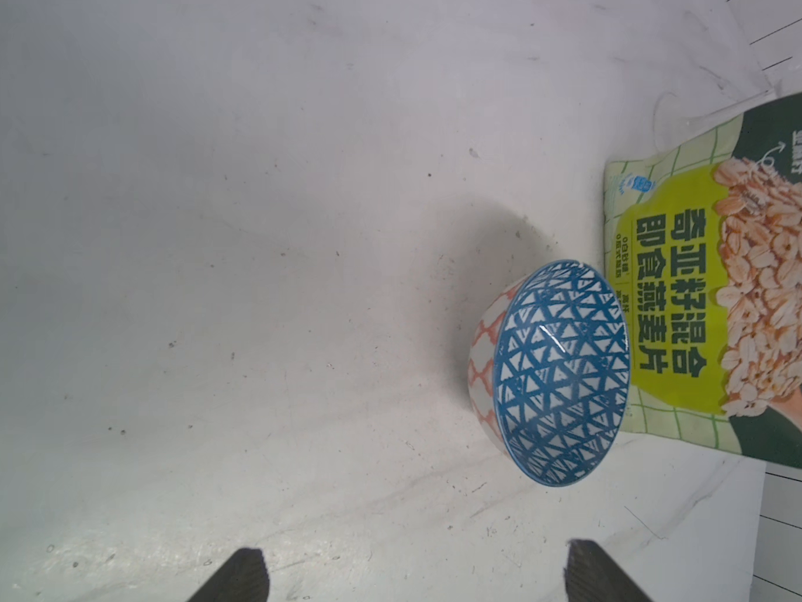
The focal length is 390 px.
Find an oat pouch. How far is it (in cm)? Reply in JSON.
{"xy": [773, 232], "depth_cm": 24.2}
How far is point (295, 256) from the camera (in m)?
0.189
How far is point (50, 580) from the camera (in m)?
0.145
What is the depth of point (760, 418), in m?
0.245
